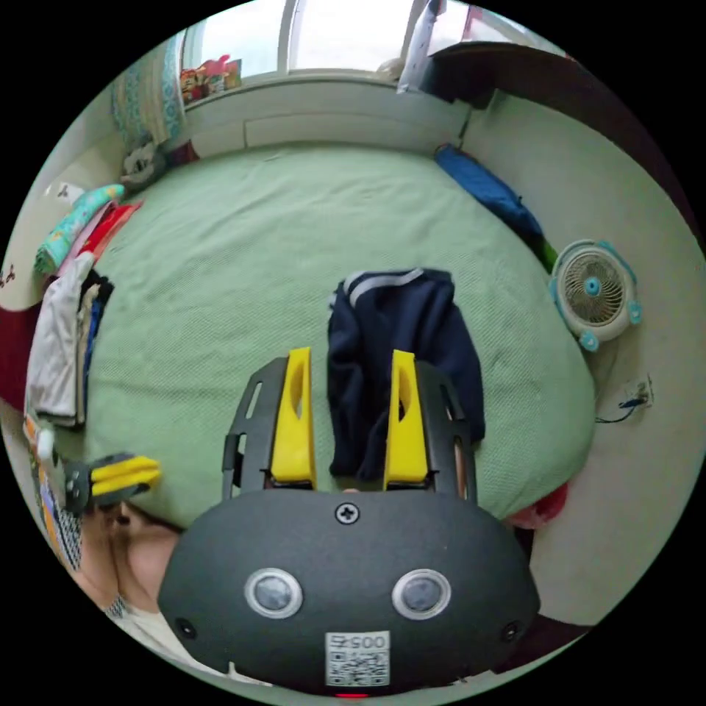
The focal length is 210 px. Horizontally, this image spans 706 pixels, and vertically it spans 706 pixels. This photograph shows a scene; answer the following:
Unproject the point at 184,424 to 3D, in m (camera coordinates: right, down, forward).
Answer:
(-0.253, 0.098, 0.233)

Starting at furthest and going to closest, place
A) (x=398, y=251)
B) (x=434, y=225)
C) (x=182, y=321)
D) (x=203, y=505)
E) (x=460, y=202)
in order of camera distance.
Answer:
(x=460, y=202)
(x=434, y=225)
(x=398, y=251)
(x=182, y=321)
(x=203, y=505)

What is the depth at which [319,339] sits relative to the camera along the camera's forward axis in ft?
0.98

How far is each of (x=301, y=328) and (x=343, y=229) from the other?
26.5 cm

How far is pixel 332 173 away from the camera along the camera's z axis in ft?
1.83

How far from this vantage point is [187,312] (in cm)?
30.1

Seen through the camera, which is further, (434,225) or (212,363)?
(434,225)

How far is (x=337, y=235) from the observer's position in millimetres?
393

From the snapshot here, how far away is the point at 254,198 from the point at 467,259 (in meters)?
0.62

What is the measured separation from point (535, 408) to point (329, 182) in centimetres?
81.7

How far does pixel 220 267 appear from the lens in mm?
343

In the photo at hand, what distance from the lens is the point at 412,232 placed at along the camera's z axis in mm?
429

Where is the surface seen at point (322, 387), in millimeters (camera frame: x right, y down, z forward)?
(-44, 39, 270)

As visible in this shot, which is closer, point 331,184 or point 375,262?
point 375,262

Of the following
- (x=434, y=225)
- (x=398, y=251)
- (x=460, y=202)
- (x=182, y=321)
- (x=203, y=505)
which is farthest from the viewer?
(x=460, y=202)

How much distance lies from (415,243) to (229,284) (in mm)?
397

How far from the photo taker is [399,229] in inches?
16.83

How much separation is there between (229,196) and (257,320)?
0.56 meters

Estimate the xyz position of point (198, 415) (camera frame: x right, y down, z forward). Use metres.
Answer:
(-0.229, 0.083, 0.242)

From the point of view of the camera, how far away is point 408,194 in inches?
20.60

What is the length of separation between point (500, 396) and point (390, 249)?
1.150ft

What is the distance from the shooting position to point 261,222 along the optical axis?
407 mm

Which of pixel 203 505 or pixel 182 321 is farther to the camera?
pixel 182 321
